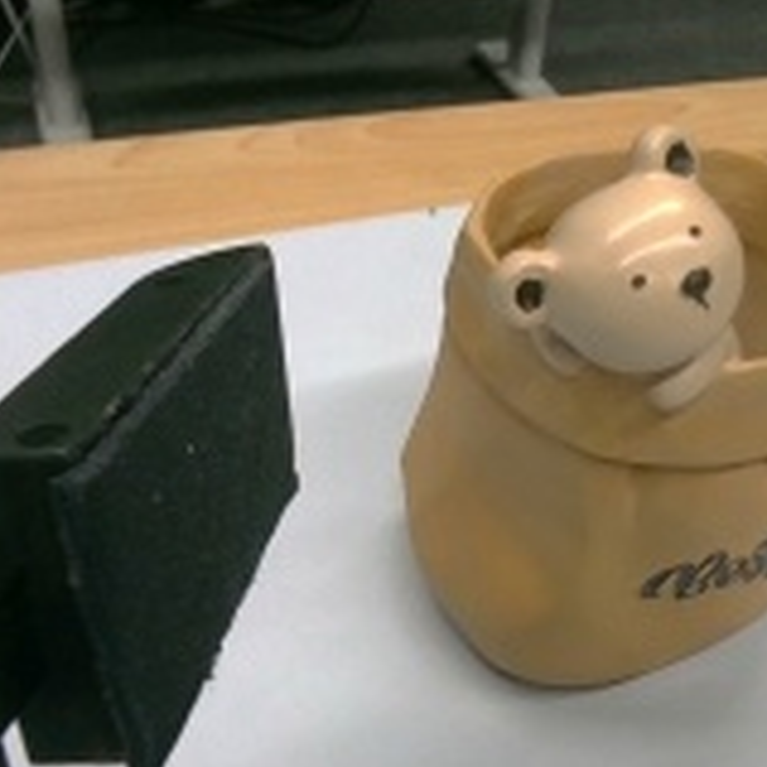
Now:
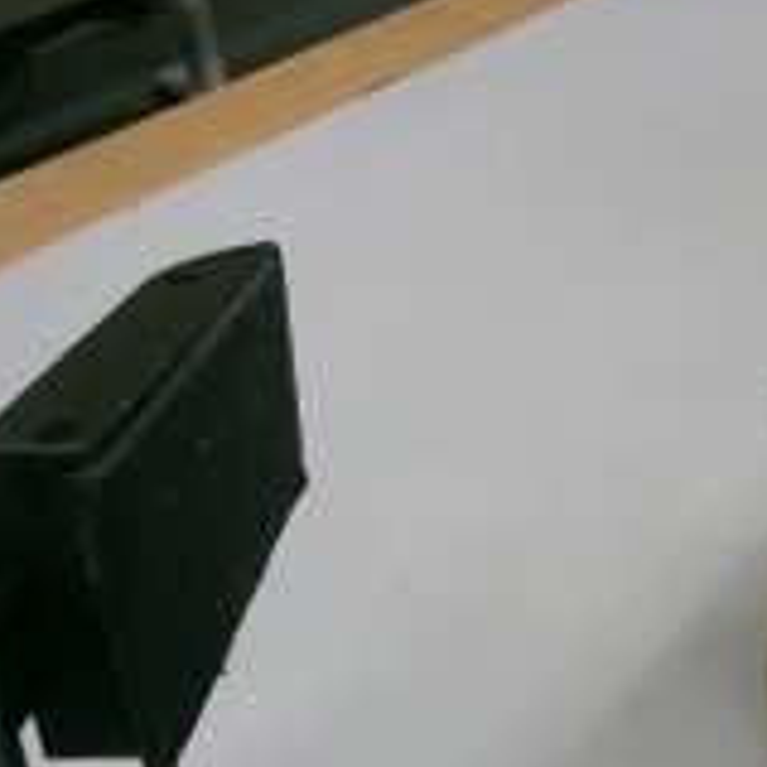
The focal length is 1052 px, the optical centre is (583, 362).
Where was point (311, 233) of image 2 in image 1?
hidden
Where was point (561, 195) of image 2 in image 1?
out of view
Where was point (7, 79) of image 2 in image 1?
[345, 3]
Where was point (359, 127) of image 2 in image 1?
hidden
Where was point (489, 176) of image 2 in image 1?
out of view
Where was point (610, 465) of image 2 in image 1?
out of view
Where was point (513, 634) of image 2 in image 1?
out of view
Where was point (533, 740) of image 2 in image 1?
out of view
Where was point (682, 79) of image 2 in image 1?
out of view
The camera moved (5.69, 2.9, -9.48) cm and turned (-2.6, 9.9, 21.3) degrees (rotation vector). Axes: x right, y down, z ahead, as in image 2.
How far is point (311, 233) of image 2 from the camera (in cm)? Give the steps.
Same point in image 1: hidden, so can't triangulate
Depth ≈ 38.3 cm
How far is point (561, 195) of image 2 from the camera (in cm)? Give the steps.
Same point in image 1: out of view, so can't triangulate
Depth ≈ 39.6 cm
